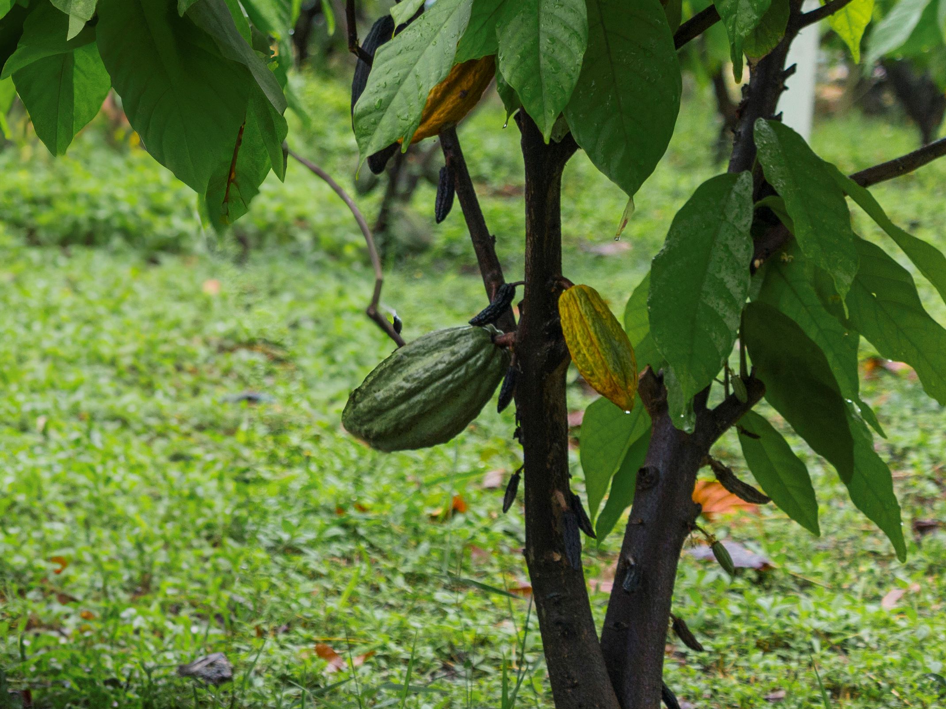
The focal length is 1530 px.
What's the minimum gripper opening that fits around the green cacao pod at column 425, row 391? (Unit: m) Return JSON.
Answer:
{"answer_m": 0.10}
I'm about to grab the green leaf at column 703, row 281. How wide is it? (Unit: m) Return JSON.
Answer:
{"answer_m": 0.09}
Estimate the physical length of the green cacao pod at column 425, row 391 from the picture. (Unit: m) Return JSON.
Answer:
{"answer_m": 0.18}
